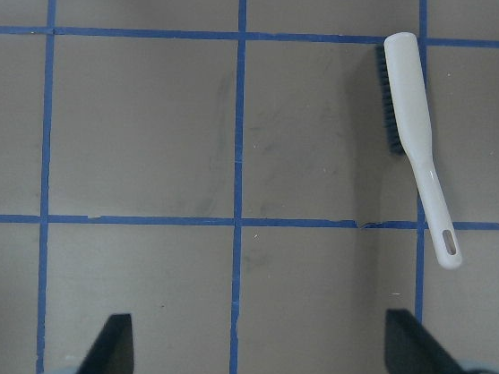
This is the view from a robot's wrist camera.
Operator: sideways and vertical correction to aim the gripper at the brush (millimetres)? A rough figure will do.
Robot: right 207 millimeters and up 81 millimeters
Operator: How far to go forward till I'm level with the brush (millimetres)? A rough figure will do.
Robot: 335 millimeters
